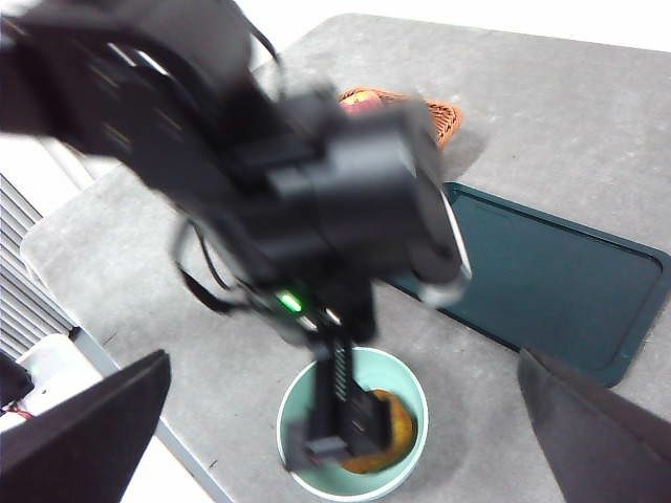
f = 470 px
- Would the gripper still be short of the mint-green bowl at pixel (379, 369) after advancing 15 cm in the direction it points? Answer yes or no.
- Yes
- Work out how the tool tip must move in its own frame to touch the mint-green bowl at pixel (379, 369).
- Right 3.0 cm; down 17.6 cm; forward 24.5 cm
